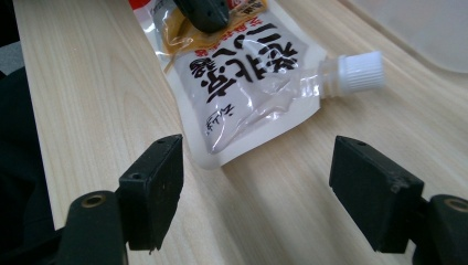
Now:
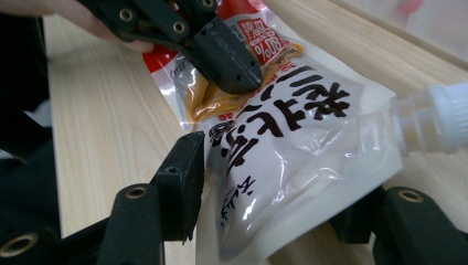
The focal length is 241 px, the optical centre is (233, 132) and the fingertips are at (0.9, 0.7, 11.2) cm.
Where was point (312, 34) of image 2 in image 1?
out of view
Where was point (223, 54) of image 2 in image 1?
out of view
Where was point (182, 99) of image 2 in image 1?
[160, 34]
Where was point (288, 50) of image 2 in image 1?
[255, 3]
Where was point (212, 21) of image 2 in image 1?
out of view
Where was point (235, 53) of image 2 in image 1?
out of view
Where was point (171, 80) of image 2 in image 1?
[151, 17]
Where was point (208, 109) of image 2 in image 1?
[183, 43]
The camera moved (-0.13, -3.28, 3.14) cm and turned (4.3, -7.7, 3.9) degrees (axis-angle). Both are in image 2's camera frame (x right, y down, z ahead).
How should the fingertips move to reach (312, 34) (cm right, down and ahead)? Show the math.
In image 1: out of view, so can't triangulate
Depth ≈ 14.6 cm
Right of the camera = (x - centre x) * depth / focal length = (312 - 233) * 14.6 / 241 = 4.8 cm
Down from the camera = (y - centre y) * depth / focal length = (34 - 132) * 14.6 / 241 = -5.9 cm
Offset = (right, down, depth) - fingertips = (4.8, -5.9, 14.6) - (0.9, 0.7, 11.2) = (3.9, -6.6, 3.4) cm
Would closing now pinch that exact spot? no
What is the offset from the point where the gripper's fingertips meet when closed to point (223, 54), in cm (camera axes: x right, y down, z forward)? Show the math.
In image 1: out of view, so can't triangulate
Depth ≈ 11.8 cm
Right of the camera = (x - centre x) * depth / focal length = (223 - 233) * 11.8 / 241 = -0.5 cm
Down from the camera = (y - centre y) * depth / focal length = (54 - 132) * 11.8 / 241 = -3.8 cm
Offset = (right, down, depth) - fingertips = (-0.5, -3.8, 11.8) - (0.9, 0.7, 11.2) = (-1.4, -4.5, 0.6) cm
Would closing now pinch that exact spot? no
